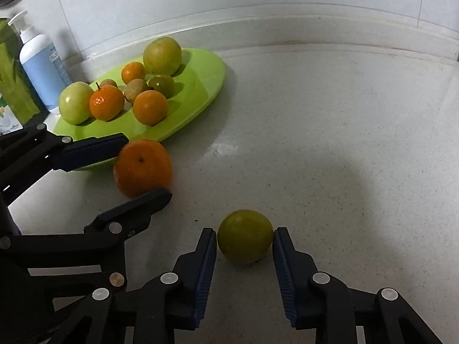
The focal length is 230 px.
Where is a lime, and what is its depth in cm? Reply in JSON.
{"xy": [245, 232], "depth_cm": 11.1}
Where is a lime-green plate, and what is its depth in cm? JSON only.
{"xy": [199, 77], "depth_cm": 23.5}
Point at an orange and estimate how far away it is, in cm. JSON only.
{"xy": [142, 166], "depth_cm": 13.3}
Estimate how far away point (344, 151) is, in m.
0.167
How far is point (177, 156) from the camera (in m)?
0.182
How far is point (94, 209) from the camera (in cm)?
15.8
